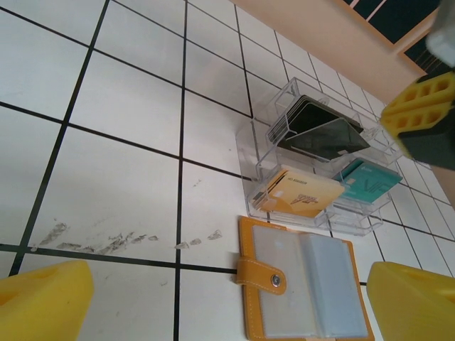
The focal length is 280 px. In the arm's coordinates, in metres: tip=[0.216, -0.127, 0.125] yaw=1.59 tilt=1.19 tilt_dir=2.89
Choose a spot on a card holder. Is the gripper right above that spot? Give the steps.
Card holder: pixel (289, 309)
Where the gripper would land: (122, 323)
Error right in the image ≈ 0.134 m
Error up in the image ≈ 0.021 m
Image right, in the arm's axes = (cos(yaw), sin(yaw)) = (cos(1.59), sin(1.59)) = (-0.019, 1.000)
Image up, in the arm's axes = (-sin(yaw), cos(yaw)) = (-1.000, -0.019)
Move = error right · image right + error up · image up = 0.134 · (-0.019, 1.000) + 0.021 · (-1.000, -0.019) = (-0.024, 0.134) m
Goal = tip + move = (0.216, -0.127) + (-0.024, 0.134) = (0.192, 0.007) m
Length of the move = √((-0.024)² + 0.134²) = 0.136 m
Lined up (within 0.02 m)? 0.136 ≥ 0.02, so no
